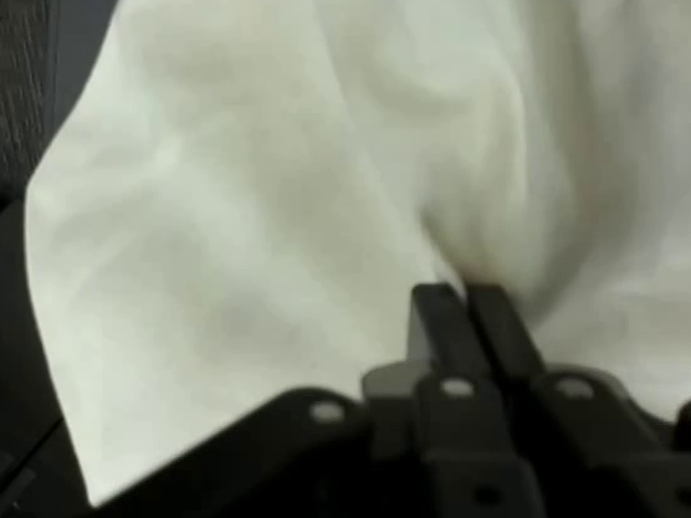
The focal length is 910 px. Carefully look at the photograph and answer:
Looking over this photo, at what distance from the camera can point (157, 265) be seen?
190 millimetres

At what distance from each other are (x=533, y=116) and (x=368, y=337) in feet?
0.171

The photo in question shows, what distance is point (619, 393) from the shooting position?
13.0 centimetres

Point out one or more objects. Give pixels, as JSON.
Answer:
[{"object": "cream cloth", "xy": [275, 178]}]

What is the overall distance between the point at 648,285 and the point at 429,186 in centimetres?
4.4

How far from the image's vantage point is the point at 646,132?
6.76 inches

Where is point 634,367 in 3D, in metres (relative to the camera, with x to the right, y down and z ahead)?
(0.053, 0.020, 0.171)

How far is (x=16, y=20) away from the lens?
208.6cm

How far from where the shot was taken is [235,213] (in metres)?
0.189

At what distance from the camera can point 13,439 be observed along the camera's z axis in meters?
2.073

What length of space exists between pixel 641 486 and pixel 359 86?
10.5 cm

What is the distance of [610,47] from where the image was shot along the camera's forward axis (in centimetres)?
17.1

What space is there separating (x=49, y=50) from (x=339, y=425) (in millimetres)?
2150

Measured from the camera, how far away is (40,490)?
202.8 cm

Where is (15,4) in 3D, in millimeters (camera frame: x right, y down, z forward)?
(-758, -585, 2052)
